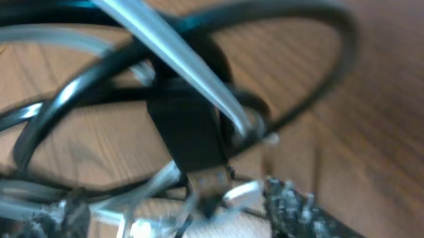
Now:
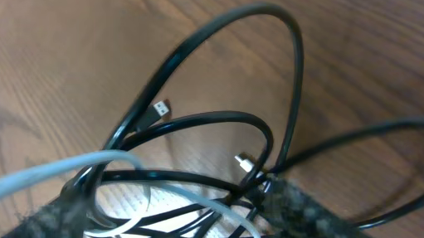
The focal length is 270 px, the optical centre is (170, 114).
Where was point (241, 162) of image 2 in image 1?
hidden
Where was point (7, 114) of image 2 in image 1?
[86, 150]
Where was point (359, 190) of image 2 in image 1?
out of view
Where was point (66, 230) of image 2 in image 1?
on the gripper
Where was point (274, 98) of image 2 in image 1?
[339, 170]
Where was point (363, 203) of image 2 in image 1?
out of view
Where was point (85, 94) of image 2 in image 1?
[156, 142]
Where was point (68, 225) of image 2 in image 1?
on the gripper
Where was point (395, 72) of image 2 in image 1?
out of view
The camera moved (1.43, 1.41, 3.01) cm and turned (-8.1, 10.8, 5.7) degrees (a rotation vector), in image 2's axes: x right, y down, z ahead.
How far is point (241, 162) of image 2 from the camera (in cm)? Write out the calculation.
Same point in image 1: hidden, so can't triangulate
Estimated depth ≈ 21.1 cm
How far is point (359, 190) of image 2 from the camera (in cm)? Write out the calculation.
Same point in image 1: out of view, so can't triangulate
Estimated depth ≈ 17.8 cm
